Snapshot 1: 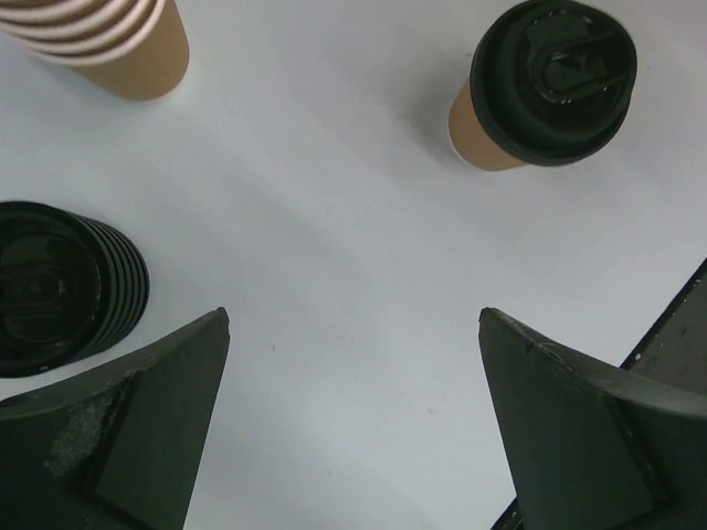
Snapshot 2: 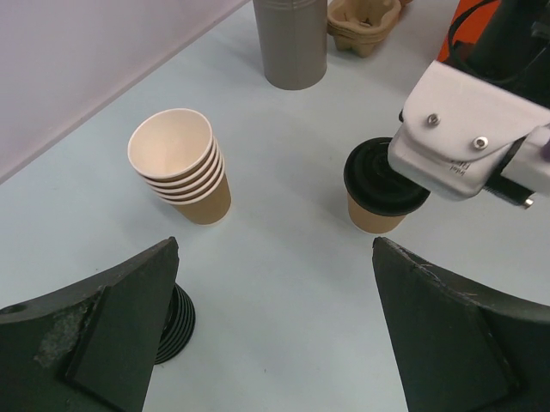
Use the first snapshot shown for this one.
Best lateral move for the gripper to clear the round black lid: left.
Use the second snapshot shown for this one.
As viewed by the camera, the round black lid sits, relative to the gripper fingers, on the right.
